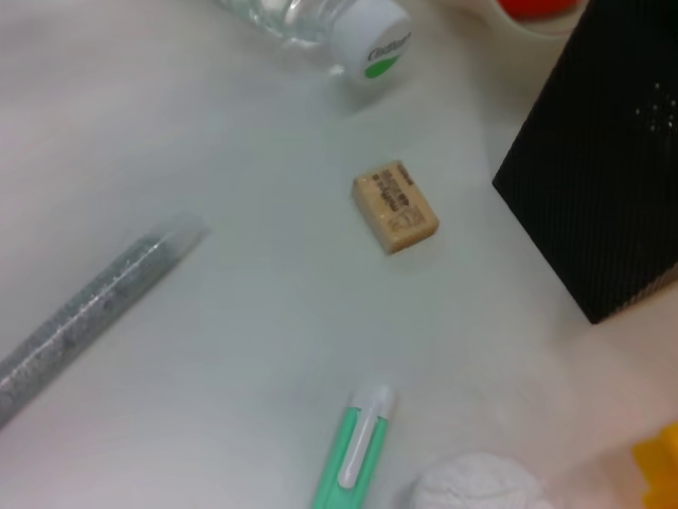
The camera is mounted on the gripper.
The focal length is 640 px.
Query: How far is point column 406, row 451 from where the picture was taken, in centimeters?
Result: 22.1
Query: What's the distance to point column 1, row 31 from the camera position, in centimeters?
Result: 28.3
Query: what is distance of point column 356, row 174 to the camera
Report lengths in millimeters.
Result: 266
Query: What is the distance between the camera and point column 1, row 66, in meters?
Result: 0.275
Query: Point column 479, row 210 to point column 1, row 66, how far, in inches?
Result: 8.3
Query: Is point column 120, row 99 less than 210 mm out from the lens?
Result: No.
